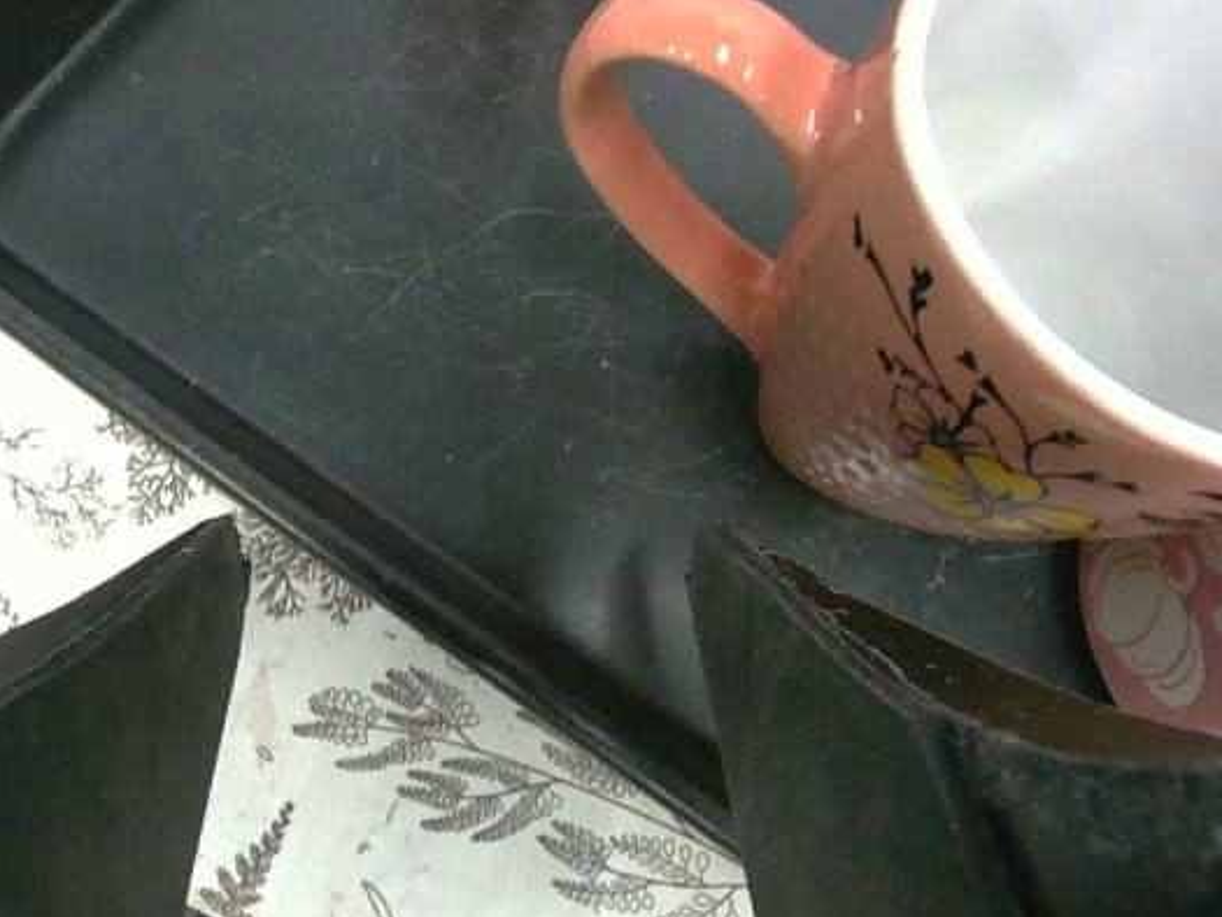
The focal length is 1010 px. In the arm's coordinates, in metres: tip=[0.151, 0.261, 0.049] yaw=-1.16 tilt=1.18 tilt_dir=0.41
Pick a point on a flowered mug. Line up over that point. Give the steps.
Flowered mug: pixel (1006, 308)
Where the gripper would land: (466, 581)
Error right in the picture ~ 0.054 m
Error up in the picture ~ 0.012 m
Picture right, in the arm's axes = (cos(yaw), sin(yaw)) = (cos(-1.16), sin(-1.16)) = (0.399, -0.917)
Picture up, in the arm's axes = (-sin(yaw), cos(yaw)) = (0.917, 0.399)
Move = error right * picture right + error up * picture up = 0.054 * (0.399, -0.917) + 0.012 * (0.917, 0.399) = (0.033, -0.045) m
New position = tip + move = (0.151, 0.261) + (0.033, -0.045) = (0.184, 0.216) m
Length of the move = sqrt(0.033**2 + (-0.045)**2) = 0.056 m
Lined up already (within 0.02 m)? 0.056 >= 0.02, so no
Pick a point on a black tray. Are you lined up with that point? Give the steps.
Black tray: pixel (210, 152)
Where the gripper would land: (466, 581)
Error right in the picture ~ -0.055 m
Error up in the picture ~ 0.093 m
Picture right, in the arm's axes = (cos(yaw), sin(yaw)) = (cos(-1.16), sin(-1.16)) = (0.399, -0.917)
Picture up, in the arm's axes = (-sin(yaw), cos(yaw)) = (0.917, 0.399)
Move = error right * picture right + error up * picture up = -0.055 * (0.399, -0.917) + 0.093 * (0.917, 0.399) = (0.063, 0.088) m
New position = tip + move = (0.151, 0.261) + (0.063, 0.088) = (0.214, 0.349) m
Length of the move = sqrt(0.063**2 + 0.088**2) = 0.108 m
Lined up (within 0.02 m)? 0.108 >= 0.02, so no
